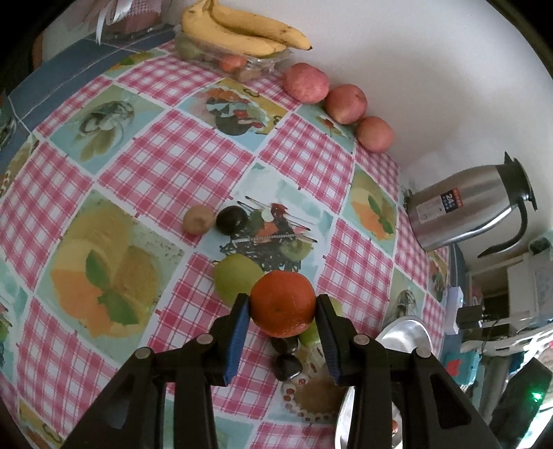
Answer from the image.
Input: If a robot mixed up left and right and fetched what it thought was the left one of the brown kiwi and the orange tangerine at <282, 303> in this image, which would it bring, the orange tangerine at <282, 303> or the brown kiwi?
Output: the orange tangerine
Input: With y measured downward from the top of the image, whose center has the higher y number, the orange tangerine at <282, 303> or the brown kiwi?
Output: the orange tangerine
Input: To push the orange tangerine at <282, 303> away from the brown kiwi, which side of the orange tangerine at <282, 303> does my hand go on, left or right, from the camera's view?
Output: left
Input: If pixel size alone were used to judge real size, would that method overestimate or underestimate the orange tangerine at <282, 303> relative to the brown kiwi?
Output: overestimate
